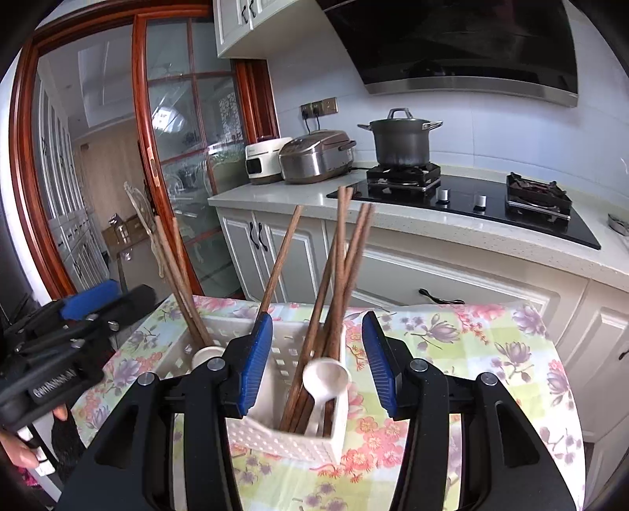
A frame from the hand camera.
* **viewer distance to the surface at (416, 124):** 24 inches.
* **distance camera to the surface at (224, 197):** 44 inches.
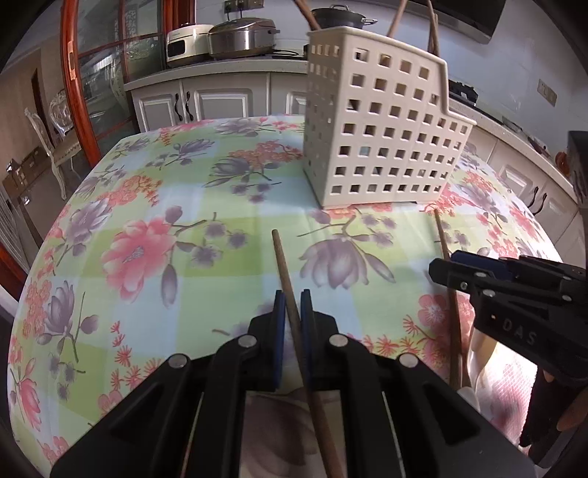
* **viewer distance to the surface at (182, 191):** 8 inches.
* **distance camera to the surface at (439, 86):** 4 inches.
